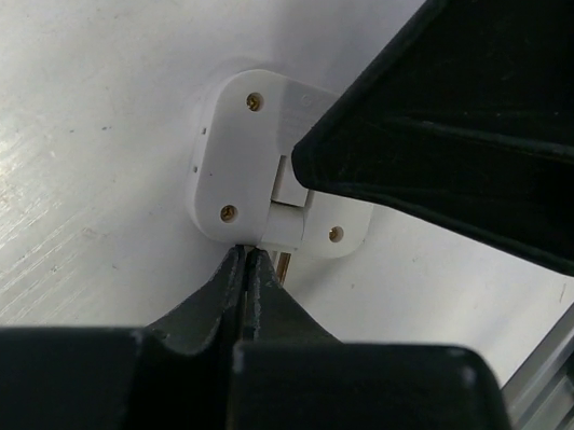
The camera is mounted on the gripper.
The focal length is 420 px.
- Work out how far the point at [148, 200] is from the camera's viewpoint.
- 13.5 centimetres
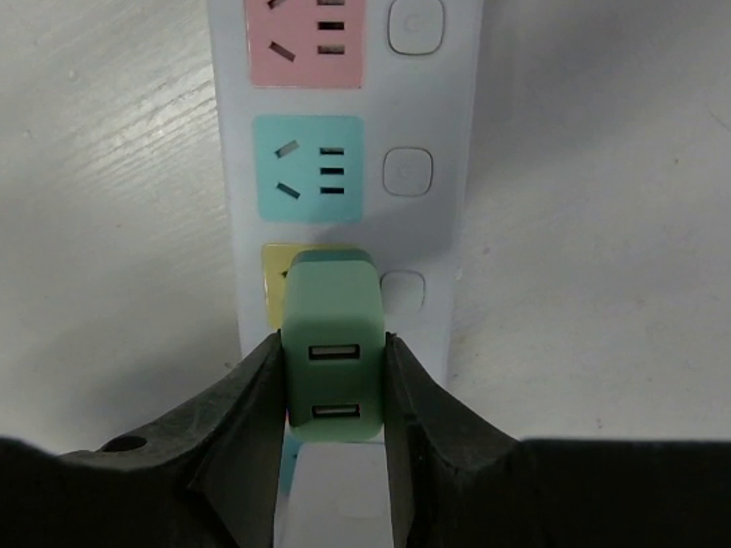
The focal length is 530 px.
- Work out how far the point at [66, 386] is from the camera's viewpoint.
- 24.4 centimetres
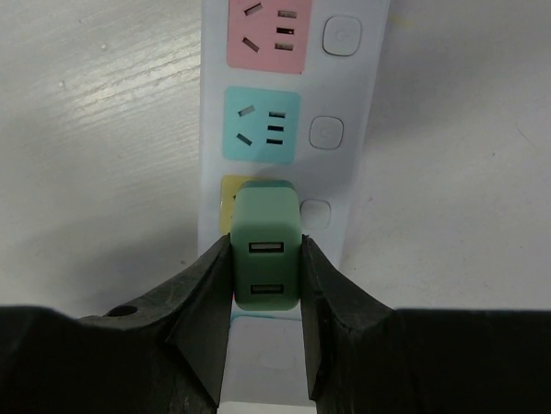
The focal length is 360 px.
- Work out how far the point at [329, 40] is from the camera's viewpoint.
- 14.9 centimetres
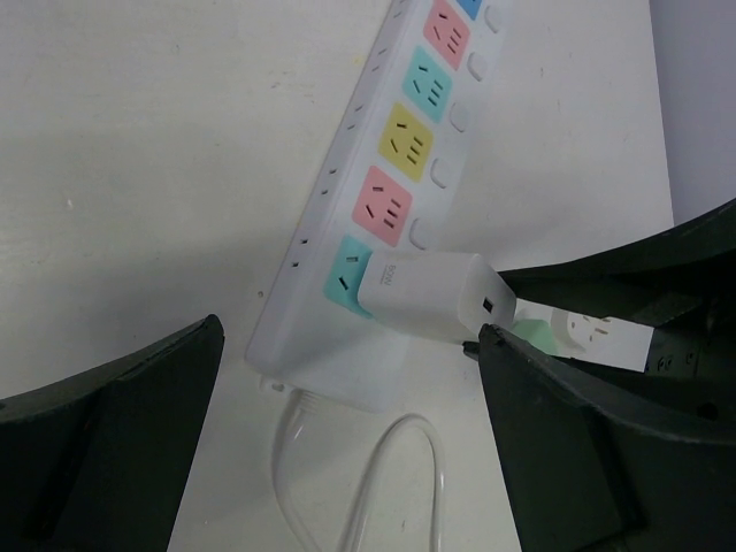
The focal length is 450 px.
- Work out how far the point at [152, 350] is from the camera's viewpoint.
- 11.3 centimetres
